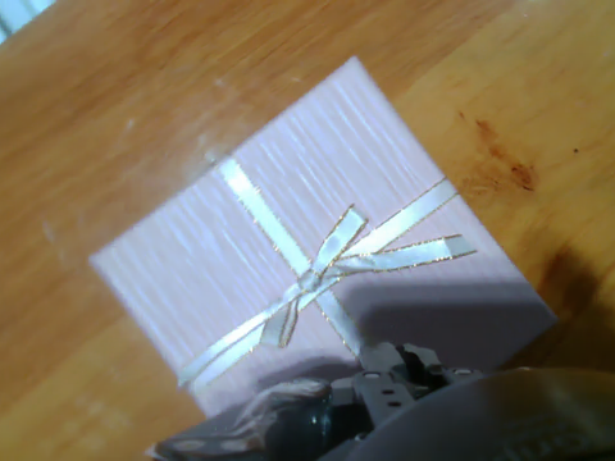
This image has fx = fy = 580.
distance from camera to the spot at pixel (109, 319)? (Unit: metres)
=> roughly 0.328 m
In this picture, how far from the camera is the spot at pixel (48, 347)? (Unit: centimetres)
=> roughly 32.6 cm
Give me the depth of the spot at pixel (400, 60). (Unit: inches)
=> roughly 13.4 in
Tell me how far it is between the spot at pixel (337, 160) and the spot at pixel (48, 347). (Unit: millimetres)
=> roughly 199 mm
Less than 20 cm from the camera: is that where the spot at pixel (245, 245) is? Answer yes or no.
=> no
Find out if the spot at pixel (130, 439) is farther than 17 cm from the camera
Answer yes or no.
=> yes
